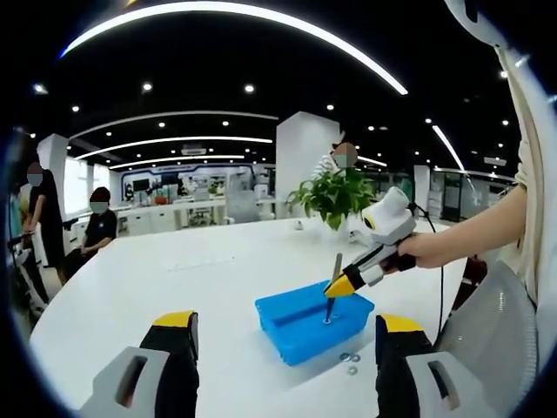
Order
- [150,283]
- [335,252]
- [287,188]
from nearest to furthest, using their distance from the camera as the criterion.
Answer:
[150,283] → [335,252] → [287,188]

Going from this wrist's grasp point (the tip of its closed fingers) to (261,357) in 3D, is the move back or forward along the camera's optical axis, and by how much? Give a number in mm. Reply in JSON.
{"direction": "forward", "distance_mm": 103}

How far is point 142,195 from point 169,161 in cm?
139.8

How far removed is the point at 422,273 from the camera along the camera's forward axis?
17.51 inches

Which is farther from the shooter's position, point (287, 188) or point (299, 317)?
point (287, 188)

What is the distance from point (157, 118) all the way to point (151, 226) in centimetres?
266.9

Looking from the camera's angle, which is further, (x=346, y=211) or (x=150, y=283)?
(x=346, y=211)

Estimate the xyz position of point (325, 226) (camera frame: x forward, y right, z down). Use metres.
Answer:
(1.081, 0.214, 0.005)

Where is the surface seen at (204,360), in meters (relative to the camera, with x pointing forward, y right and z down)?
(0.197, -0.124, 0.198)

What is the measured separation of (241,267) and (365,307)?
379 millimetres

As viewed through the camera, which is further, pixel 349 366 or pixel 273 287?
pixel 273 287

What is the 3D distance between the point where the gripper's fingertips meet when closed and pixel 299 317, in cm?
22.4

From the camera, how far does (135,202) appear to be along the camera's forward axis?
360.6 cm

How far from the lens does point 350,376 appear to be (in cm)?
17.6

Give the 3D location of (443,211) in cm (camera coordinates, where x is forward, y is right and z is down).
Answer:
(410.3, 466.1, -44.8)

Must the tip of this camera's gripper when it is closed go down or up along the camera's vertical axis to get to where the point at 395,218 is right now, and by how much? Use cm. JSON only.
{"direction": "up", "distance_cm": 7.0}

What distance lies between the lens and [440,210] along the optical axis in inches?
163.87

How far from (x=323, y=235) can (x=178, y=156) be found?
549.5cm

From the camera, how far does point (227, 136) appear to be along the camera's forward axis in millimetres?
4510

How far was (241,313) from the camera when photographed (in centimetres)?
32.5

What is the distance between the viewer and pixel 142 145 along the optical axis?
12.138ft

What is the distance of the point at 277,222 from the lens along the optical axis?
3.992ft

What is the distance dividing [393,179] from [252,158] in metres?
4.15

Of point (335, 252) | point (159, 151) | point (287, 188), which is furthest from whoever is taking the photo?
point (159, 151)

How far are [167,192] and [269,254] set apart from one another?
4.93 m

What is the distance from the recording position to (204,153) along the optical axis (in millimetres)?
4725

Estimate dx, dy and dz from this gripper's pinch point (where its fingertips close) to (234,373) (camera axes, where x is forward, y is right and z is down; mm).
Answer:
(68, -78, 142)
